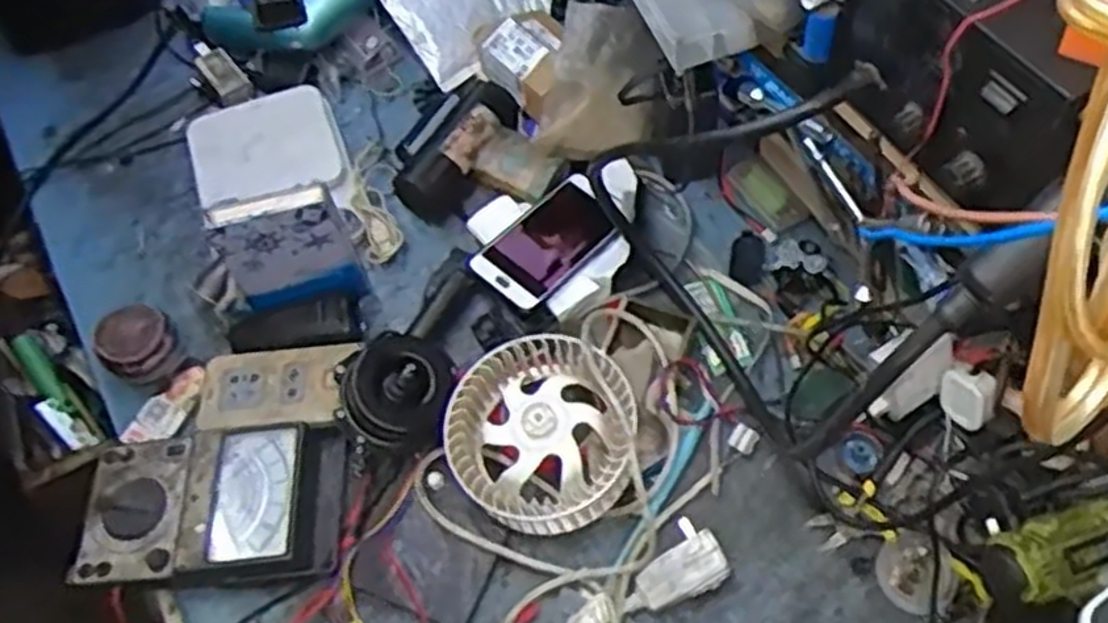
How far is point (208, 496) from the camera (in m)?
0.704
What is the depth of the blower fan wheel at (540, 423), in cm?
74.5
